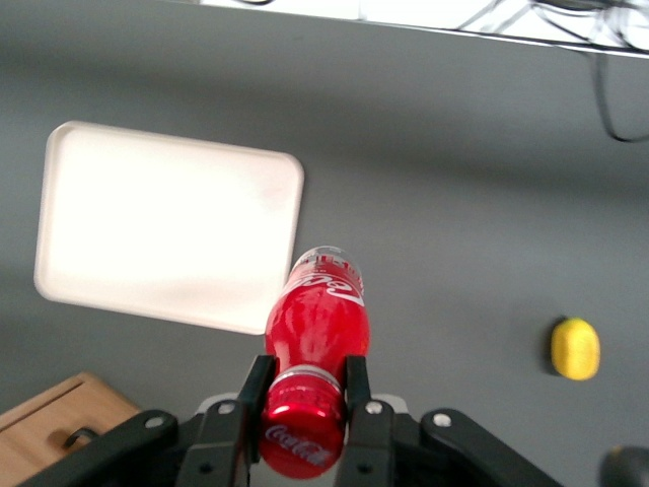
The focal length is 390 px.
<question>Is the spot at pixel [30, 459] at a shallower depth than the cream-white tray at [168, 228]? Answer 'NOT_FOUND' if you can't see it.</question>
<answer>yep</answer>
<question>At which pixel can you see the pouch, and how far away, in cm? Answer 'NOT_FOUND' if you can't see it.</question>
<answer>NOT_FOUND</answer>
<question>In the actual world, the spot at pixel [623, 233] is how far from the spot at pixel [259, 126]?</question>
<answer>54.8 cm</answer>
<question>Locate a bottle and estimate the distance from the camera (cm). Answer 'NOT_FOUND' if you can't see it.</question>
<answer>[316, 323], 15.7 cm</answer>
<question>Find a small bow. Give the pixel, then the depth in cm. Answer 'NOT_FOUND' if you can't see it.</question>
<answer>NOT_FOUND</answer>
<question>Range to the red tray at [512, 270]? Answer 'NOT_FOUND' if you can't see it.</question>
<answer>NOT_FOUND</answer>
